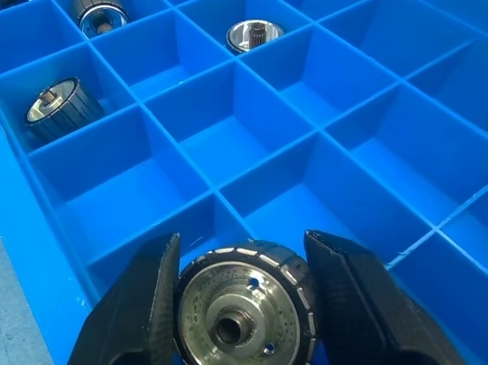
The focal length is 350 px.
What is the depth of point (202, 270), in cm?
9.0
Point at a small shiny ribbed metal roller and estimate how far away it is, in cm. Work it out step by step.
Position in the image: (65, 108)
Edge pixels: (27, 125), (90, 94)
Size in pixels = sqrt((90 - 27)^2 + (125 - 94)^2) = 70 px
Actual size ≈ 3.3 cm
Depth = focal length * actual size / size in pixels = 350 * 3.3 / 70 = 16.5 cm
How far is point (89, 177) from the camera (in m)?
0.16
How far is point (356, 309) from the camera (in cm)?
7.0
